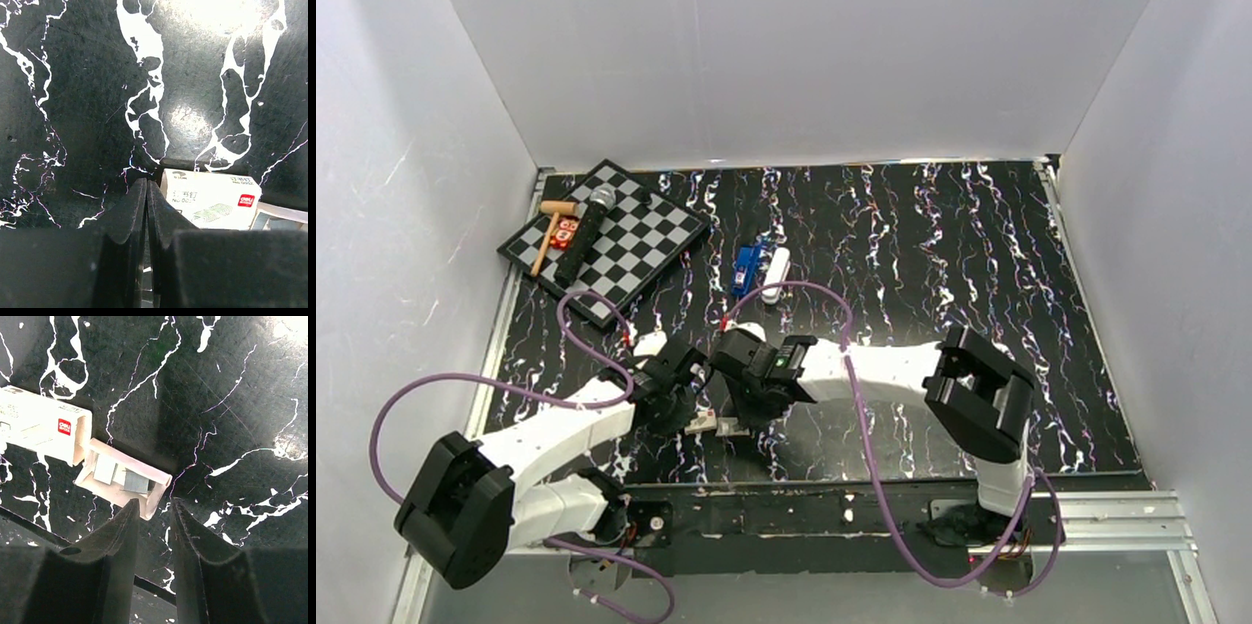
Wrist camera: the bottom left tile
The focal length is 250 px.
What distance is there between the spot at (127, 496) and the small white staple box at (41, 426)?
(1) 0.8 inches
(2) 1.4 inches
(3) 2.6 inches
(3) 2.6 inches

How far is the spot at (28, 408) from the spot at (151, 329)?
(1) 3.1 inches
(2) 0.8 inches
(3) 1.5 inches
(1) 3.1 inches

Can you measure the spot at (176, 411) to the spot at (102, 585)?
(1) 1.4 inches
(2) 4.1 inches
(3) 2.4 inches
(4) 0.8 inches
(2) 4.1 inches

